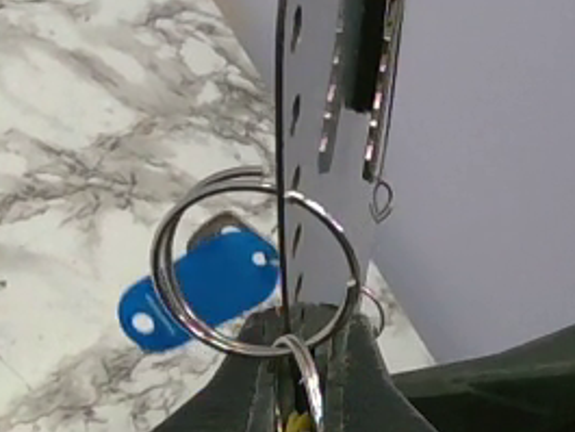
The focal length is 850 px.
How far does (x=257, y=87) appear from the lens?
0.80 meters

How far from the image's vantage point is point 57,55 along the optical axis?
24.66 inches

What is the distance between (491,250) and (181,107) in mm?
296

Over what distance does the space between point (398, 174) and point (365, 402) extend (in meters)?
0.69

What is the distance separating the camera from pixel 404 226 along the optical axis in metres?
0.79

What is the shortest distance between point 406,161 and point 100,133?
29.3 centimetres

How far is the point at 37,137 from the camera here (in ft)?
1.86

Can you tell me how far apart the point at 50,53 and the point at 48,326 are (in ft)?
0.74

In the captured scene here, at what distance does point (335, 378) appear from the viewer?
0.11 meters

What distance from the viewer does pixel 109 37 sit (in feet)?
2.24

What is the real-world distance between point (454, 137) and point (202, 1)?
273 millimetres

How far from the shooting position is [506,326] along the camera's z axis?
2.462 ft

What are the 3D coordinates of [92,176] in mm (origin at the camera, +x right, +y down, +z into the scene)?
(-130, -26, 582)

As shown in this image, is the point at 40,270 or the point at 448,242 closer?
the point at 40,270

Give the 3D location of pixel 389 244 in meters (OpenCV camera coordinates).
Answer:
(0.097, 0.027, 0.801)

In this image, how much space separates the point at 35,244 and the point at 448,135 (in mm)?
387

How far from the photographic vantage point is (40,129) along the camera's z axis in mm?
573

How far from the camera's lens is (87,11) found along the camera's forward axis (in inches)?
26.81

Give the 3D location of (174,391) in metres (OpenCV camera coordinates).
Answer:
(-0.068, 0.108, 0.527)
